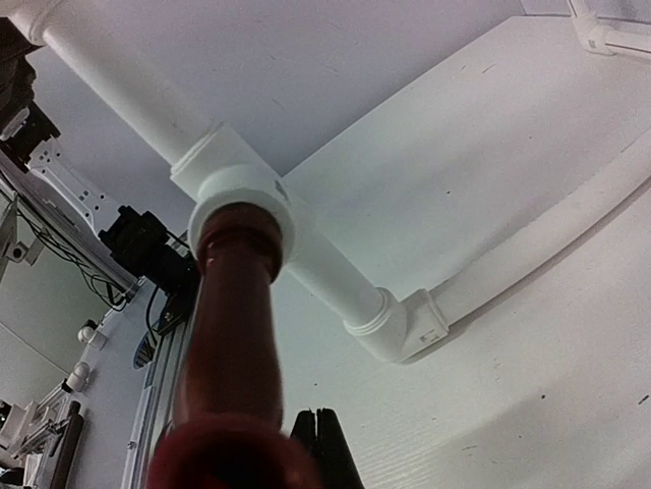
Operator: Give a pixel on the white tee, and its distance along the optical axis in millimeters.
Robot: <239, 199>, 116 mm
